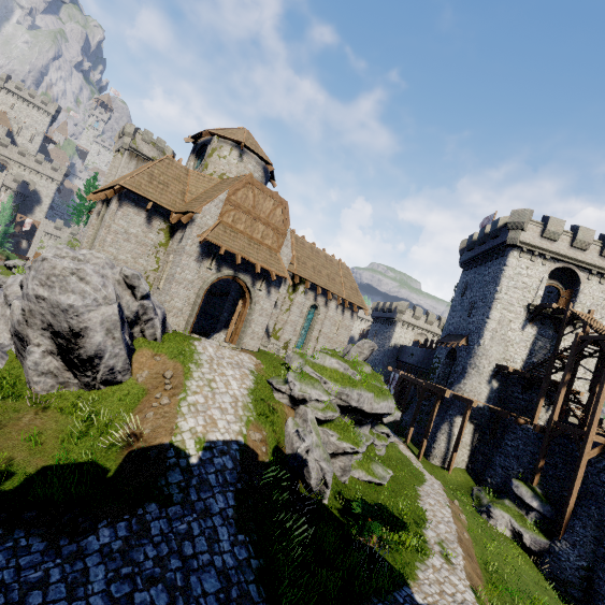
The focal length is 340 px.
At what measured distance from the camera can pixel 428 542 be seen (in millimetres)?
13749

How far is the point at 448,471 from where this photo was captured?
88.2ft

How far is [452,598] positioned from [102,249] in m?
20.1

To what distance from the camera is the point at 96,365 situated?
12.4m

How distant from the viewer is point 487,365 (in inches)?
1161

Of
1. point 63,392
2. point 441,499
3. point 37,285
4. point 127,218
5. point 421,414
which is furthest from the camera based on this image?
point 421,414

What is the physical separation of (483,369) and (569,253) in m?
12.5

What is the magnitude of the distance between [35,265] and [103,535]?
30.5ft

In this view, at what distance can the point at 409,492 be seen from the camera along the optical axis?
18.4 metres

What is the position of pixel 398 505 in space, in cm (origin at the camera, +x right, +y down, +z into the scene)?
(443, 948, 1613)

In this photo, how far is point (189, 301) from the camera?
17545 mm

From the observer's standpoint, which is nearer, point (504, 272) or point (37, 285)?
point (37, 285)

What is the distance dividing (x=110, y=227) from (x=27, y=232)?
76.7 metres

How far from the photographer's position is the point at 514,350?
30117mm

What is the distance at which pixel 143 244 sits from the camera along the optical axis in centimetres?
1840

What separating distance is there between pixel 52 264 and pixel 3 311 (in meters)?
7.39

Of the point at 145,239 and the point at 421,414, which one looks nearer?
the point at 145,239

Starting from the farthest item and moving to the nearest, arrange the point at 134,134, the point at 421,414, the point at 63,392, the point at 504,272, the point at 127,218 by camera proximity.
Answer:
the point at 134,134 → the point at 421,414 → the point at 504,272 → the point at 127,218 → the point at 63,392

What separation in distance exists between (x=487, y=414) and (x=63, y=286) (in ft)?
100

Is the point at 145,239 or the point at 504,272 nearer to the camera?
the point at 145,239

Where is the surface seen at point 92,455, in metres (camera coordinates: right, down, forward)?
(-6.45, 4.69, 10.35)

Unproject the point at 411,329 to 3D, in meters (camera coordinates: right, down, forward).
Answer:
(18.09, 4.52, 58.20)

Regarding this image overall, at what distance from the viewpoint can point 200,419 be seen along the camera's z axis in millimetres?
11597
